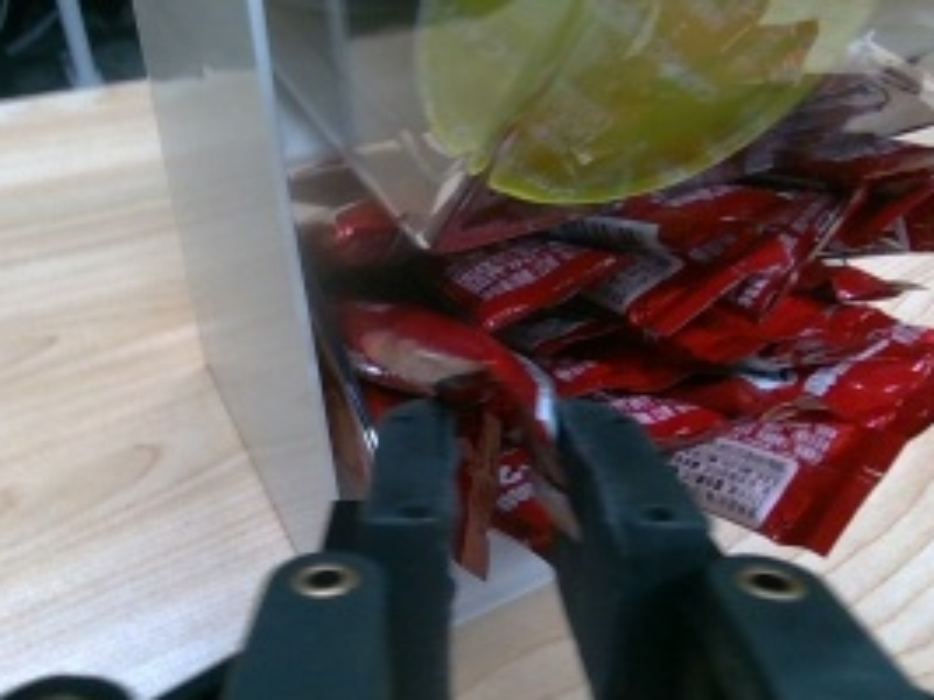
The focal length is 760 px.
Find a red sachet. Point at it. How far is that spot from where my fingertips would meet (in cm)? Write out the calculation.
Where the fingertips would meet: at (492, 471), depth ≈ 11.4 cm
Red sachet: at (505, 281), depth ≈ 12.0 cm
Forward = object depth − fingertip depth = 12.0 − 11.4 = 0.6 cm
Right of the fingertips ≈ 0.3 cm
Down from the fingertips ≈ -2.9 cm
Total distance = √(forward² + right² + down²) = √(0.6² + 0.3² + (-2.9)²) = 3.0 cm
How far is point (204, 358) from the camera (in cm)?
26.2
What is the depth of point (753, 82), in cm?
9.5
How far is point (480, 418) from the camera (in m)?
0.10
